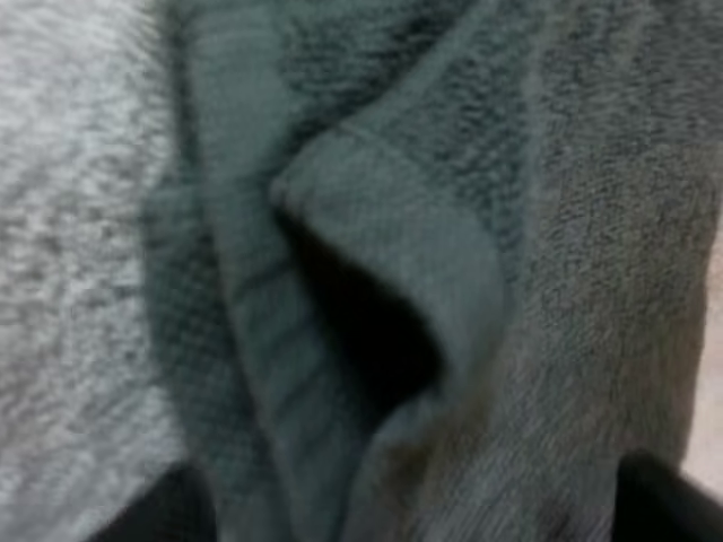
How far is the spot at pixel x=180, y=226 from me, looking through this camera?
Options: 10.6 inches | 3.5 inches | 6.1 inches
3.5 inches
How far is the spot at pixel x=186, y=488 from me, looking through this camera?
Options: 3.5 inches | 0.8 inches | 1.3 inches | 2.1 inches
3.5 inches
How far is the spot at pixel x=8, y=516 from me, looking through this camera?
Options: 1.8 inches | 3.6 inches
3.6 inches
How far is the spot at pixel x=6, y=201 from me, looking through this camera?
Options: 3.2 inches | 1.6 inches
3.2 inches
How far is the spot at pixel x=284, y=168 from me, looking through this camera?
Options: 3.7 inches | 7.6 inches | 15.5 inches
3.7 inches
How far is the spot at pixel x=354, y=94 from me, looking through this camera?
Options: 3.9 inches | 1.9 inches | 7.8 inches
3.9 inches
